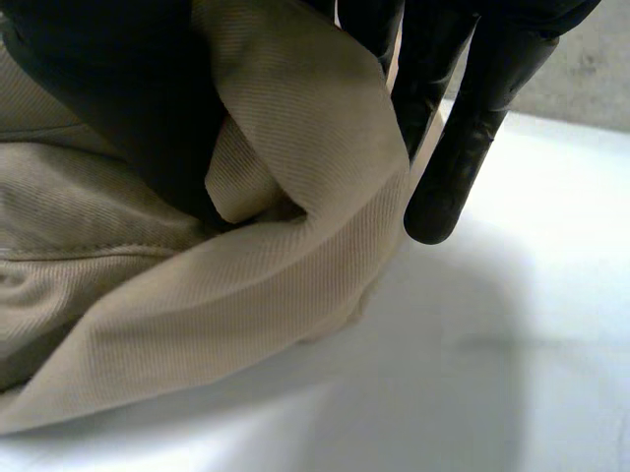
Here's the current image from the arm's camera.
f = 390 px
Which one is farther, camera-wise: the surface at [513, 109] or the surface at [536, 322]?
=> surface at [513, 109]
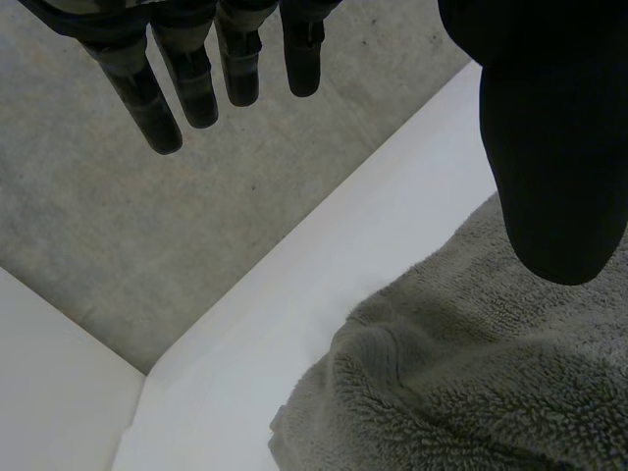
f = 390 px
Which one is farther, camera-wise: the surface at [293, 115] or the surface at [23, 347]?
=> surface at [293, 115]
